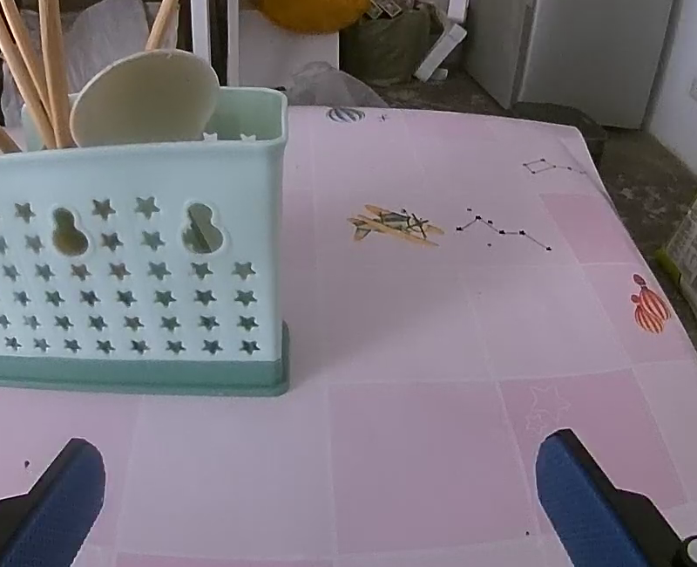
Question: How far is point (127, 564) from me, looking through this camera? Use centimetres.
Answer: Estimated at 20.1 cm.

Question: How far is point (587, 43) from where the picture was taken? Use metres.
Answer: I'd estimate 1.634 m.

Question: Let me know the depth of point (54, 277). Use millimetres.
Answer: Approximately 217 mm.

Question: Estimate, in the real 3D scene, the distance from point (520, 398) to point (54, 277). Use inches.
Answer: About 10.1 in, straight-line.

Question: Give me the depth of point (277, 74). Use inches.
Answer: 67.4 in, roughly.

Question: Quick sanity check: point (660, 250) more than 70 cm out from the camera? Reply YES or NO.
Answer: YES

